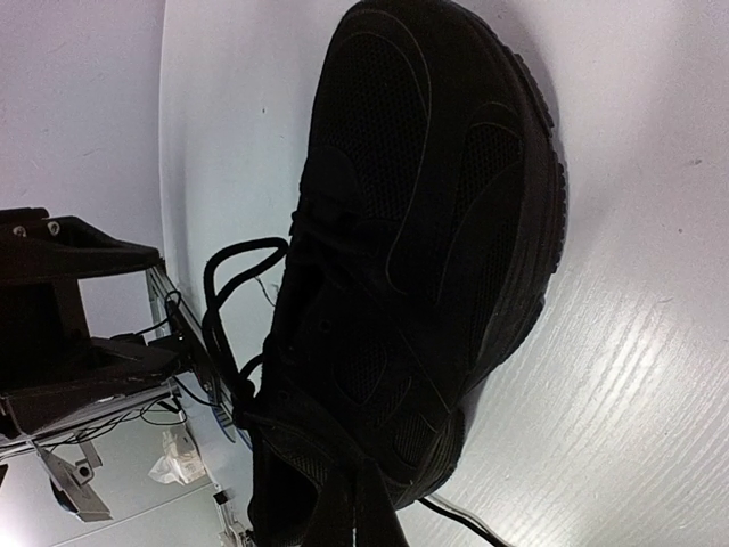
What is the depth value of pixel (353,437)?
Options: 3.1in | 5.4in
5.4in

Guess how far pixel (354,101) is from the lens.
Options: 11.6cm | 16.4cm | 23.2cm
11.6cm

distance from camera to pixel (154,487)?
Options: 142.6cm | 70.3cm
142.6cm

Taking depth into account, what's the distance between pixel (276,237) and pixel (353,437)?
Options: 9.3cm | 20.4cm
20.4cm

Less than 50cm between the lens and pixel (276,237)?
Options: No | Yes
Yes

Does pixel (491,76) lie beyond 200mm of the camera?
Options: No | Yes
No

